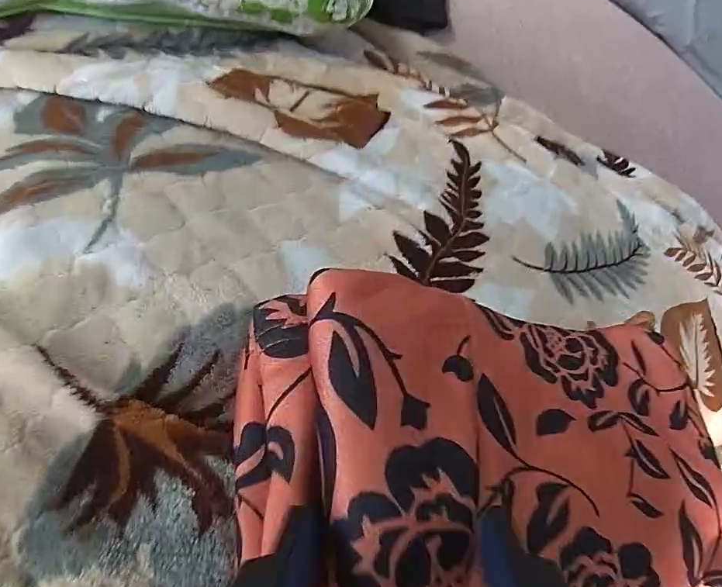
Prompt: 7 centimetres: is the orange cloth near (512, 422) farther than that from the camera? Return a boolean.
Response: True

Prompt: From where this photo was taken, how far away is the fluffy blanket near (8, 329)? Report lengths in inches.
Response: ~6 inches

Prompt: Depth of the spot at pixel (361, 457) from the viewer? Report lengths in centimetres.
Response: ~12 centimetres

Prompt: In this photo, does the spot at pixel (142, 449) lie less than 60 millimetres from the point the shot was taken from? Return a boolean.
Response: False

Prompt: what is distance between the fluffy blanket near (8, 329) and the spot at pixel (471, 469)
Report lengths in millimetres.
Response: ~173 millimetres

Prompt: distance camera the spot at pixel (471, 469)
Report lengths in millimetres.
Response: ~126 millimetres

